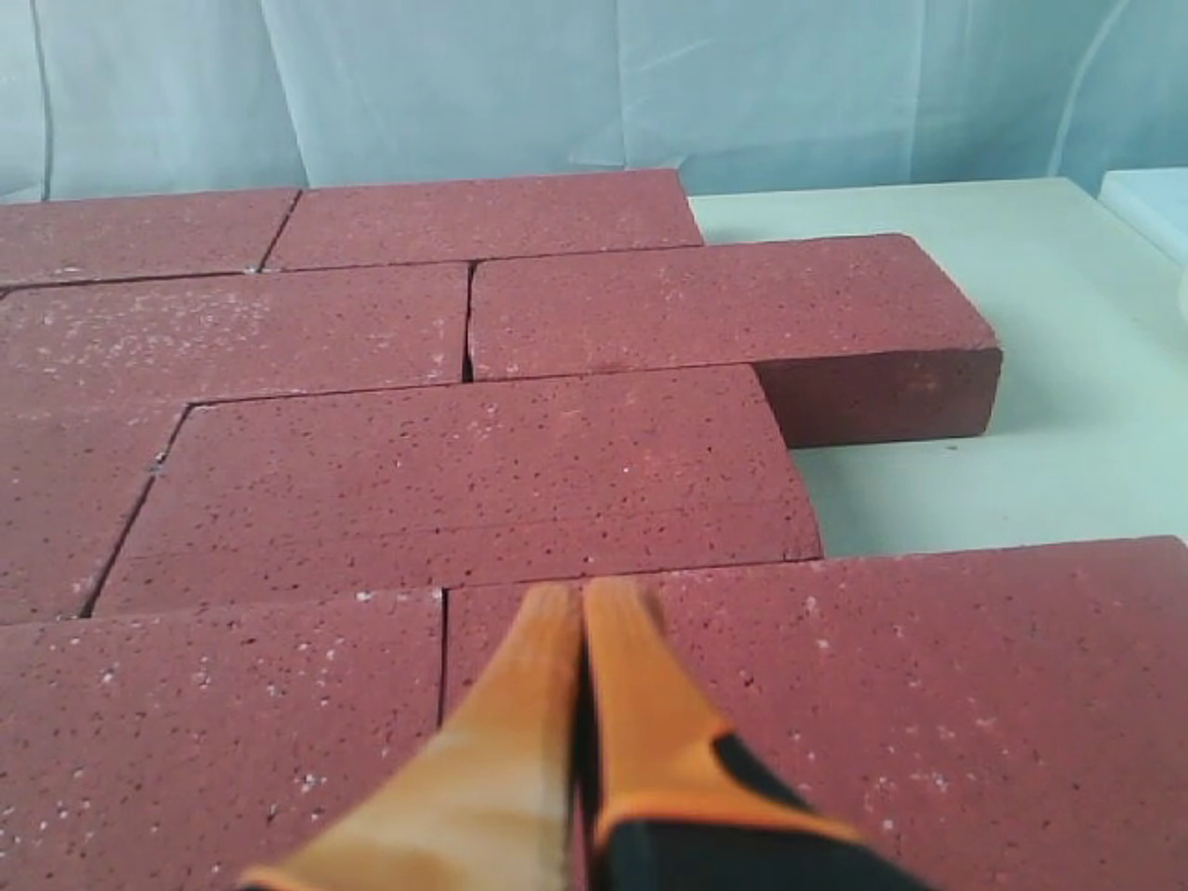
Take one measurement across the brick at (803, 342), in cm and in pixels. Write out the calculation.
Real size ≈ 23.1 cm
Edge pixels: (473, 364), (992, 330)
Apparent size = sqrt((992 - 473)^2 + (364 - 330)^2) = 520 px
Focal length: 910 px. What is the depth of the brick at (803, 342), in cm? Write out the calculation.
Distance from the camera = focal length * real size / apparent size = 910 * 23.1 / 520 = 40.4 cm
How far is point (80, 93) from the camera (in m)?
0.661
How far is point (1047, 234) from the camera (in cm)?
59.9
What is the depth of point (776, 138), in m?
0.684
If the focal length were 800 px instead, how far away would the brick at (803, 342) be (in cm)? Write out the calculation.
Distance from the camera = focal length * real size / apparent size = 800 * 23.1 / 520 = 35.5 cm
